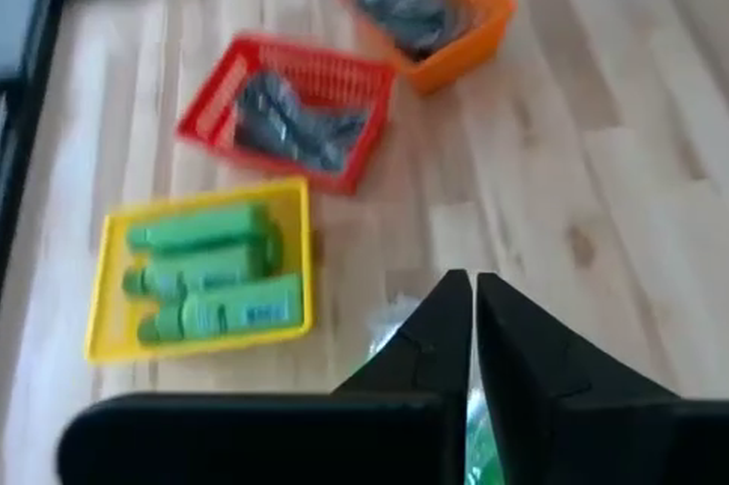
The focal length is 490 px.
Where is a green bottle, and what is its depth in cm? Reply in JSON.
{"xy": [252, 306], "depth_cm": 32.3}
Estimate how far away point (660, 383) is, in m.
0.329
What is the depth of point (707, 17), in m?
0.449
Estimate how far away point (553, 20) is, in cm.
46.5
